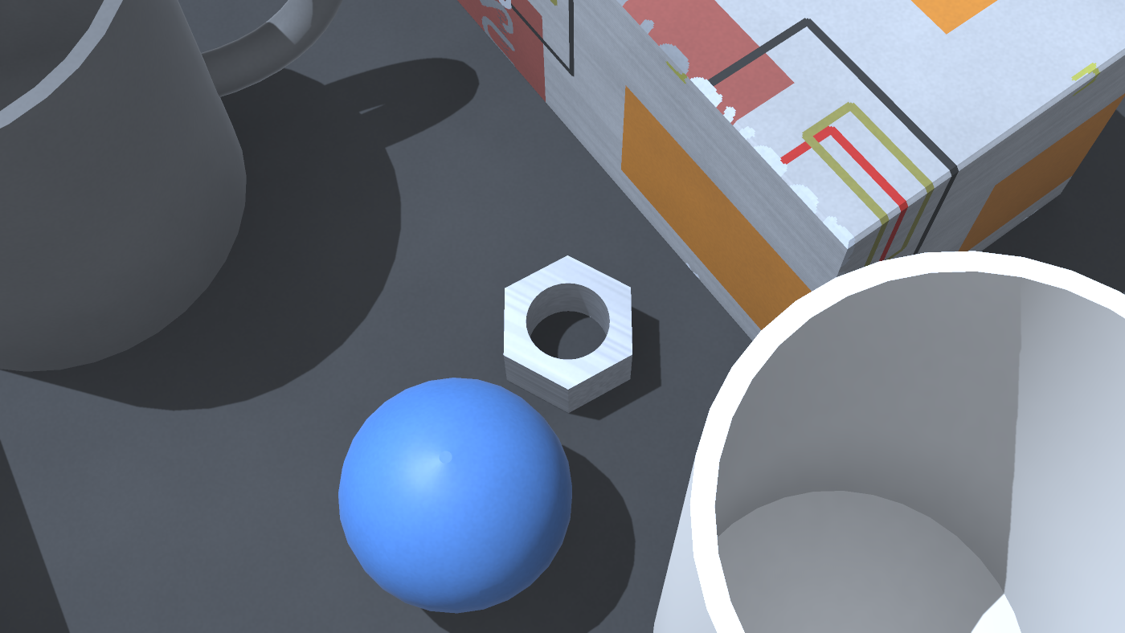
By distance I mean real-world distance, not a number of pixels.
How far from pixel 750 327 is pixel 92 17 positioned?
160 mm

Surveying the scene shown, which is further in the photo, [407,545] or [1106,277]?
[1106,277]

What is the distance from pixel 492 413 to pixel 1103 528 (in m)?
0.10

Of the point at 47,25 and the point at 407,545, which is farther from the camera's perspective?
the point at 47,25

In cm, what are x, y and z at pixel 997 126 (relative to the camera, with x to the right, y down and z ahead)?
(7.4, -3.2, 22.9)

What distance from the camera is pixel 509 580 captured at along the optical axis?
9.20 inches

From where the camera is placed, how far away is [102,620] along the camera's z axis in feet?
0.85

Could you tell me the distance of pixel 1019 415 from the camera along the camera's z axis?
209 millimetres

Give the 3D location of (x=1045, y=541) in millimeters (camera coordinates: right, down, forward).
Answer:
(83, 39, 230)

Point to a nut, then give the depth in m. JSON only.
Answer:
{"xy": [563, 296], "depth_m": 0.279}

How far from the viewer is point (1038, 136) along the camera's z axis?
242 millimetres

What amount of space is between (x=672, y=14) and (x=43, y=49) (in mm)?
156

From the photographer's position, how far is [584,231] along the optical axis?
0.29 metres

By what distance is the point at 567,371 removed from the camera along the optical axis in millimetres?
265

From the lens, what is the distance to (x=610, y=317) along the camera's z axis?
0.885ft

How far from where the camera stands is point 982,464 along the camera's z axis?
0.755ft

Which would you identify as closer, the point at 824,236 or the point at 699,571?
the point at 699,571

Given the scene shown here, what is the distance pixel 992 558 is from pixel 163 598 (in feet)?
0.52
